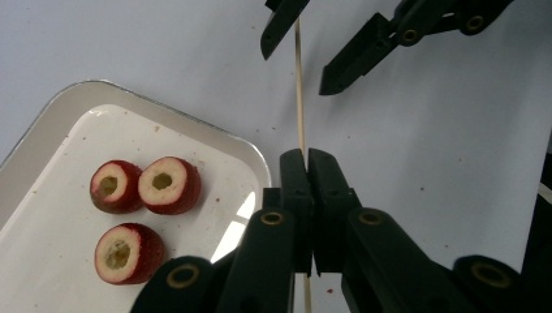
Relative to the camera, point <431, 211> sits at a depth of 14.7 centimeters.
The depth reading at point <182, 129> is 16.8 centimeters.
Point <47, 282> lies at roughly 15.5 centimeters from the camera.
